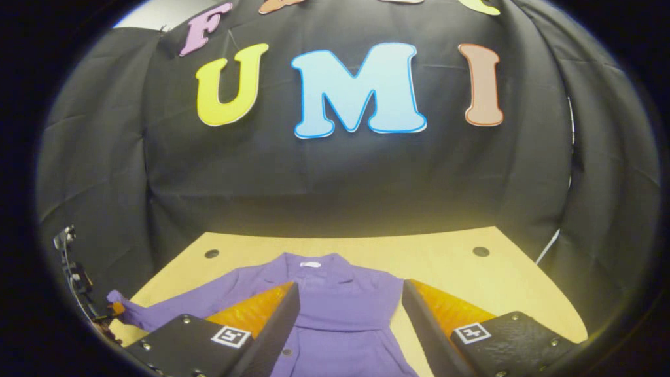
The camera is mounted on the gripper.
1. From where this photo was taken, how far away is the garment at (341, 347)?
9.6 in
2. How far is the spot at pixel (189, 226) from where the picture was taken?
28.3 in
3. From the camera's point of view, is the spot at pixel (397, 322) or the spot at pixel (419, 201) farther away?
the spot at pixel (419, 201)
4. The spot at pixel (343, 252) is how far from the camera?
21.6 in
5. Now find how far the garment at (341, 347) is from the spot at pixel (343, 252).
12.5 in
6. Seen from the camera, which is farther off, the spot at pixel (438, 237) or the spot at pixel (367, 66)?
the spot at pixel (438, 237)
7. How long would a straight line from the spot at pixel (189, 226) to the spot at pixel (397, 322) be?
33.3 in
